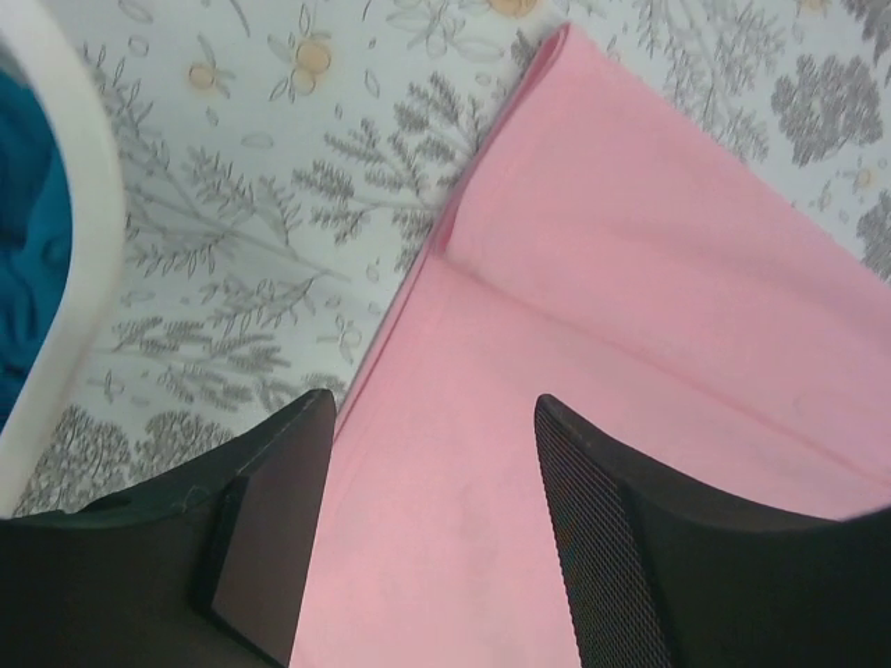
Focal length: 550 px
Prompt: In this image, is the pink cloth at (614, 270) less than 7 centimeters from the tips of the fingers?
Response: No.

